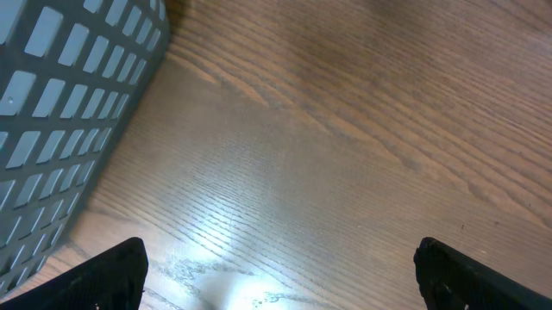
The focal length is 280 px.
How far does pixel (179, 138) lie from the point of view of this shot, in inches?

12.5 inches

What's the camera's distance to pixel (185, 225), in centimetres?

32.2 centimetres

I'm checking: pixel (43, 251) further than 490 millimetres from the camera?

no

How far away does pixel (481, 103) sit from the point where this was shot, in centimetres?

30.7 centimetres

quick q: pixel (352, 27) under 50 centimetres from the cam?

yes

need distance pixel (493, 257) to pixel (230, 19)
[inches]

15.8 inches

